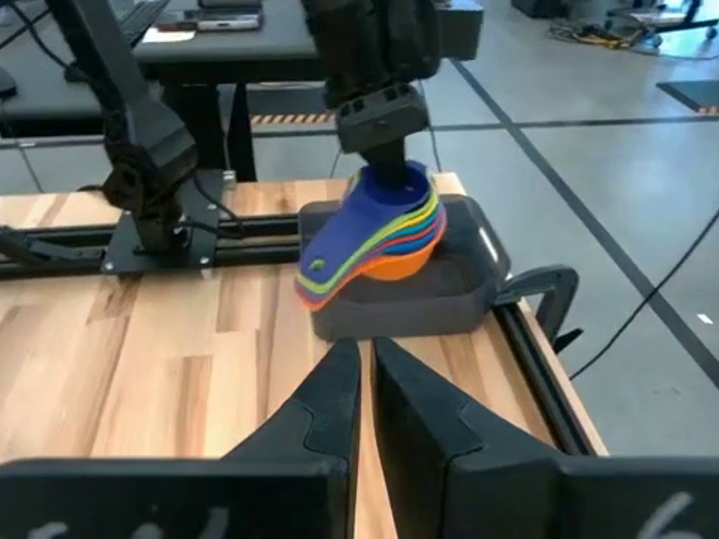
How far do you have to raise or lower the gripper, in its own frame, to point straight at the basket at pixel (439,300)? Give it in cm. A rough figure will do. down by 13
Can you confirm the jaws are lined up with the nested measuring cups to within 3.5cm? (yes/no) No
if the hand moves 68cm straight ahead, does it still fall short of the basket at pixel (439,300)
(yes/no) No
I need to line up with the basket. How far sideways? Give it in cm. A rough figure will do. right by 10
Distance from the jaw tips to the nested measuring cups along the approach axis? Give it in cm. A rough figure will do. 25
